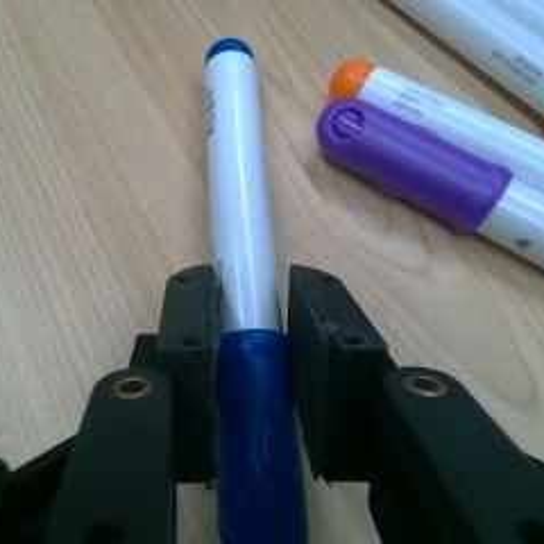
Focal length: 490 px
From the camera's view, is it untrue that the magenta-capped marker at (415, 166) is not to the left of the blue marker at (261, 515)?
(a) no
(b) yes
a
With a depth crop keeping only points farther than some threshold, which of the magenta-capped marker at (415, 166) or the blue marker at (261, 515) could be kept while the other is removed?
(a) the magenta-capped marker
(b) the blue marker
a
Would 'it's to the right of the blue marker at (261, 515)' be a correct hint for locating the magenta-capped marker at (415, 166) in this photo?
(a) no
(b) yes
b
